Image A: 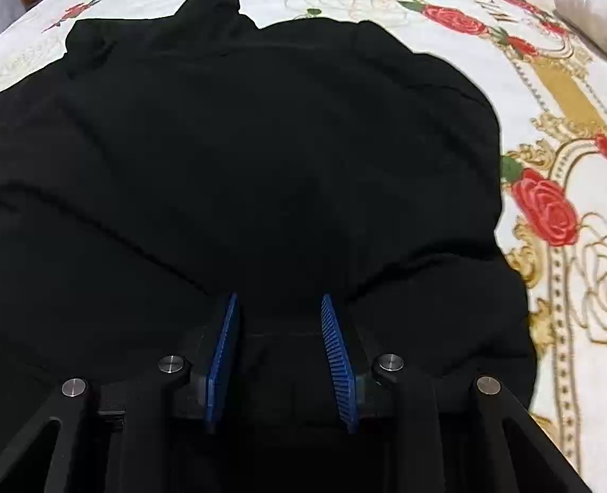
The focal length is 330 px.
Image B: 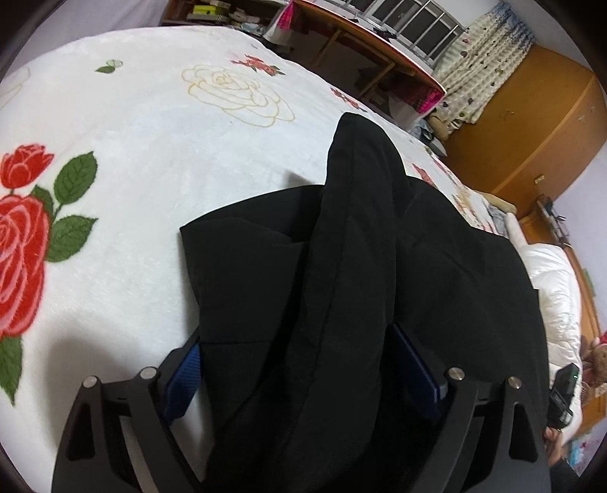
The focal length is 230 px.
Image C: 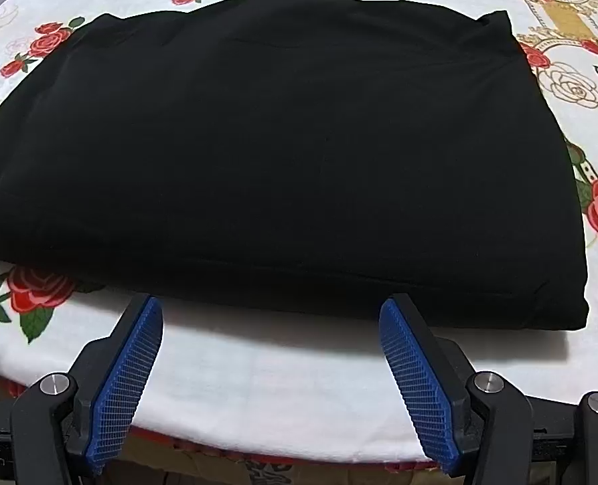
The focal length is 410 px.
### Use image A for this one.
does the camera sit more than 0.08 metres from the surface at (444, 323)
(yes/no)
yes

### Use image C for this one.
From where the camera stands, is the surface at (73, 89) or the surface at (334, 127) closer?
The surface at (334, 127) is in front.

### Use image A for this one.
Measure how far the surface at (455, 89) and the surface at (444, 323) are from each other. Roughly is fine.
About 0.13 metres, straight-line.

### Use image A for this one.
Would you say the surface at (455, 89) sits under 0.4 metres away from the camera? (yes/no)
yes

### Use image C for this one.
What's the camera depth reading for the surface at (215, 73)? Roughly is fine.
About 0.29 metres from the camera.

